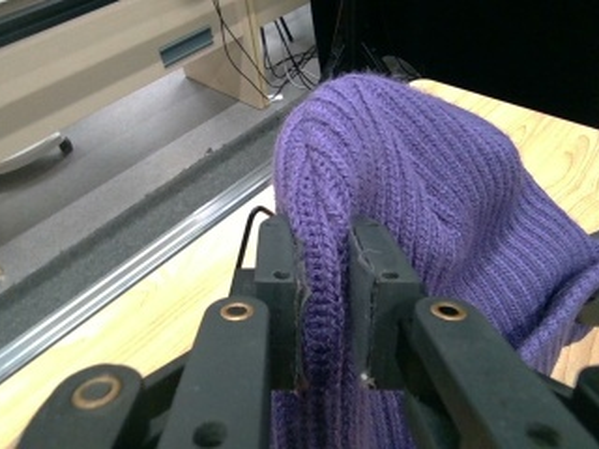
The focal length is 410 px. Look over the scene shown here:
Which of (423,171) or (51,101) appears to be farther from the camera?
(51,101)

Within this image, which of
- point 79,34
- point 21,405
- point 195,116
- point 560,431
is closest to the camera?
point 560,431

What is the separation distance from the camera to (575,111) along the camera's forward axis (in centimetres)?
130.9

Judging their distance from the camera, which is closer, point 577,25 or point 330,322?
point 330,322

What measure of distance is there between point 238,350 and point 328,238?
0.041 metres

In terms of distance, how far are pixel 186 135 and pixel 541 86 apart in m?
1.276

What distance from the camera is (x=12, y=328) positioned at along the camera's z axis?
1.082 metres

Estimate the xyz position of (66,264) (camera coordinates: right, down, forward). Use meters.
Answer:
(-0.725, 0.125, 1.220)

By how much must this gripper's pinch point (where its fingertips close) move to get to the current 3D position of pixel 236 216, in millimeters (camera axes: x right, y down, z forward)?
(-76, -17, 353)

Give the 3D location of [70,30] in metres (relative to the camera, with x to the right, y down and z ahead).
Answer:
(-0.627, -0.530, 1.071)

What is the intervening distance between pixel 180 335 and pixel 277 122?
138.4 cm

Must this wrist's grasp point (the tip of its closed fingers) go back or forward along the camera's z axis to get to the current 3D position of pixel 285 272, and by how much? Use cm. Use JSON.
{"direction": "back", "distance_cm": 3.4}

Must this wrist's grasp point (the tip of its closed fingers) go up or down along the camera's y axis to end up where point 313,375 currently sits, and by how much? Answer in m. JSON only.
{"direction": "down", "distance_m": 0.027}

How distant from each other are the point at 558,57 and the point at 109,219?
1.494 meters

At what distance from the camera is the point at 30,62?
103.6cm

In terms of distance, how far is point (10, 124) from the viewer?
106.5 cm

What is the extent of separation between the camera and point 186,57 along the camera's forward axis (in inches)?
54.23

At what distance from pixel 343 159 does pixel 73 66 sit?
1279 mm

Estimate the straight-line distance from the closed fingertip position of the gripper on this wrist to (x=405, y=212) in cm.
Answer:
3.6

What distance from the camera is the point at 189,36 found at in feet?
4.439

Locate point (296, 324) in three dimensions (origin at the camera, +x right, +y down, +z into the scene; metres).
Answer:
(-0.001, 0.020, 0.081)

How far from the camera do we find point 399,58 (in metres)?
1.618

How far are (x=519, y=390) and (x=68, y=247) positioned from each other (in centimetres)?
143.7

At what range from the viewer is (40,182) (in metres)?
1.509

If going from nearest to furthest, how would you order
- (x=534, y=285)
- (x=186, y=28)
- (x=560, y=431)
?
(x=560, y=431)
(x=534, y=285)
(x=186, y=28)

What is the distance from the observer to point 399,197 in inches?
5.11

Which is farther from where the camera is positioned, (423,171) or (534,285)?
(534,285)
